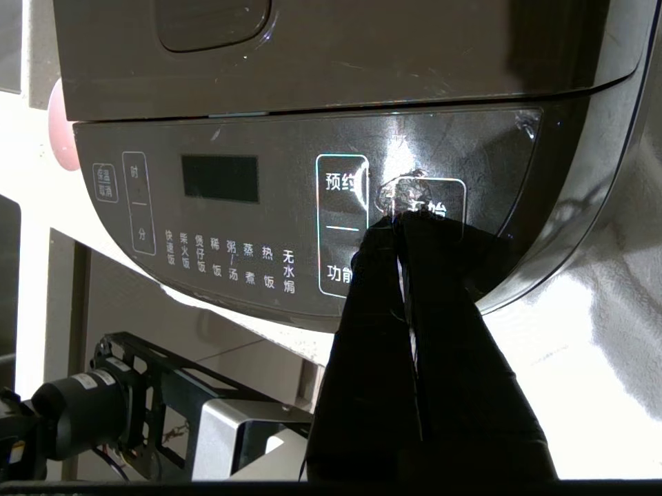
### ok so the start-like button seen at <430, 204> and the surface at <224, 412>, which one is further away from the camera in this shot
surface at <224, 412>

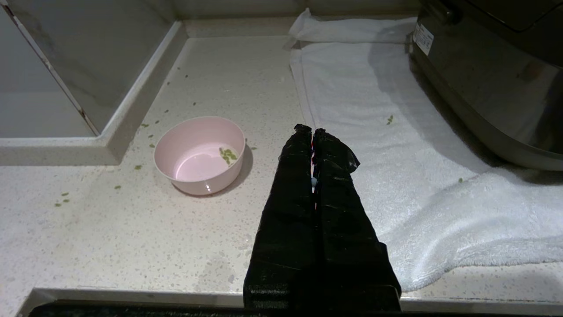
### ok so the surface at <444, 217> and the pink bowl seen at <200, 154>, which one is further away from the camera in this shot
pink bowl seen at <200, 154>

